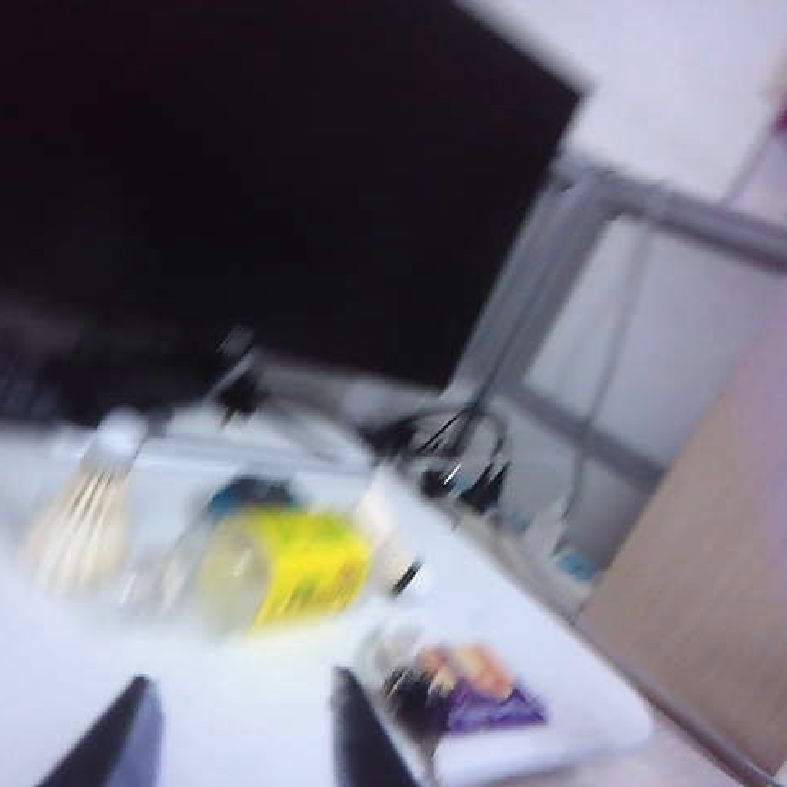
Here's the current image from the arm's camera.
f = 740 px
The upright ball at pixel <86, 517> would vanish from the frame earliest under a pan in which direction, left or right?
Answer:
right
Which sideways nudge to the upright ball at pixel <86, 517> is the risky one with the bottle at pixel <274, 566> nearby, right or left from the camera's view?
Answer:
right
